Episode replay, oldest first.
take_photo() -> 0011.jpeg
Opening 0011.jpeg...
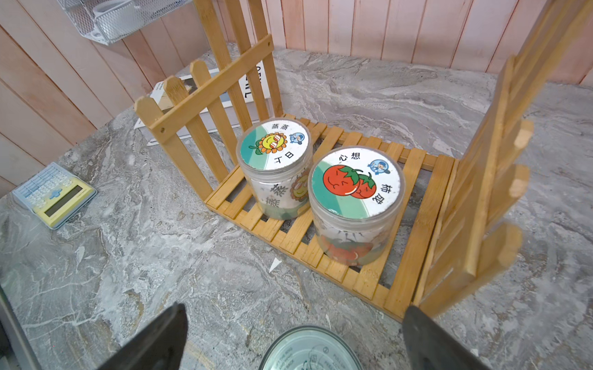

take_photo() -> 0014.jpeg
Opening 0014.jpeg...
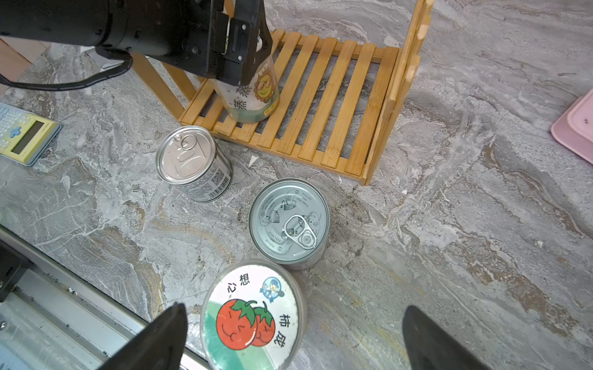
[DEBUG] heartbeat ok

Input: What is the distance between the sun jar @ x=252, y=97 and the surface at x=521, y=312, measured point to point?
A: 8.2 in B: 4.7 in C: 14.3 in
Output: C
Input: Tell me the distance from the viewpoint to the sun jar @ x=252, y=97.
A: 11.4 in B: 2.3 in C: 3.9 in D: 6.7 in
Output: A
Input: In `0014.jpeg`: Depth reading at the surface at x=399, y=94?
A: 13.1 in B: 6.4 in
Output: B
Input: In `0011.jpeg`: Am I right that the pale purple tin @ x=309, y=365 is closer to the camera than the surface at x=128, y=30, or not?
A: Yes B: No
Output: A
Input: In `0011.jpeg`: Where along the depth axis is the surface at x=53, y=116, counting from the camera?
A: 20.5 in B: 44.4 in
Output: A
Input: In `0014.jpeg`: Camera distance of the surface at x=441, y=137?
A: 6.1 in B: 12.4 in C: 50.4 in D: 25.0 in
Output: B
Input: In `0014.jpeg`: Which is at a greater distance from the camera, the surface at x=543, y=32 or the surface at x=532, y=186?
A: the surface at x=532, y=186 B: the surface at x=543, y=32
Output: B
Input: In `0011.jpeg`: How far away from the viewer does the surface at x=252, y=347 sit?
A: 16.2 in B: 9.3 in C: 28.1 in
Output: B
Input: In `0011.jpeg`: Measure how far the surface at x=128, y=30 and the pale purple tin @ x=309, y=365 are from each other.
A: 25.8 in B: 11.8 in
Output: A
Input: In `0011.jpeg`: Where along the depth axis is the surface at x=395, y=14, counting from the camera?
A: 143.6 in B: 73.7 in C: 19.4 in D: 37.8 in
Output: C
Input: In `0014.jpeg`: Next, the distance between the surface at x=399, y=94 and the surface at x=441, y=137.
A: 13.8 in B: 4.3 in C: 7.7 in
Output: C
